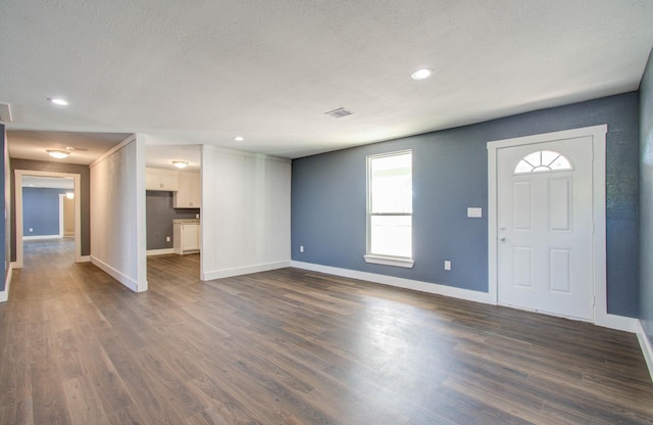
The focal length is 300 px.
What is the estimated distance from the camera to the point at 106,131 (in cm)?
431

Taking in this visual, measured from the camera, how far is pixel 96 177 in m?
6.66

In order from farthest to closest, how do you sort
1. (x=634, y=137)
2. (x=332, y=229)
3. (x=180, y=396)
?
(x=332, y=229) > (x=634, y=137) > (x=180, y=396)

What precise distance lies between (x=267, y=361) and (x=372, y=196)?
345 cm

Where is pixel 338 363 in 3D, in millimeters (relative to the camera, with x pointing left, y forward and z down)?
(-93, 2359, 1195)

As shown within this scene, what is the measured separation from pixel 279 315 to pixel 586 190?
3630 mm

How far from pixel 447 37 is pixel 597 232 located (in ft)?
8.73

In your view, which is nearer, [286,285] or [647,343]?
[647,343]

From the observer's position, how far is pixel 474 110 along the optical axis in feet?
11.3

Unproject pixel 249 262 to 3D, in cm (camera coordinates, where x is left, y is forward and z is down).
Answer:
(151, 584, 97)

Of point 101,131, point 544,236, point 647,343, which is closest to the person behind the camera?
point 647,343

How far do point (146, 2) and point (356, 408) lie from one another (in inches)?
104

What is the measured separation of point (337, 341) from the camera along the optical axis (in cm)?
275

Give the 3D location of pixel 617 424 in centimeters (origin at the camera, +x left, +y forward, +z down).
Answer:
(-164, 167, 119)

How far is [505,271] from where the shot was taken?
371cm

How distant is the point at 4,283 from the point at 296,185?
473 cm

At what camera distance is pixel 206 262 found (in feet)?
17.1

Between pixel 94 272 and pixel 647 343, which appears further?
pixel 94 272

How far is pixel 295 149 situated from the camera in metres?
5.58

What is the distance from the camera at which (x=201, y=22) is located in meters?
1.81

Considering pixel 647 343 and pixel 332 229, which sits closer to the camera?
pixel 647 343

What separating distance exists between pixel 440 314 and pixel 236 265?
3.74 meters

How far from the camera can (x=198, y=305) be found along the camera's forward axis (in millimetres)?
3807
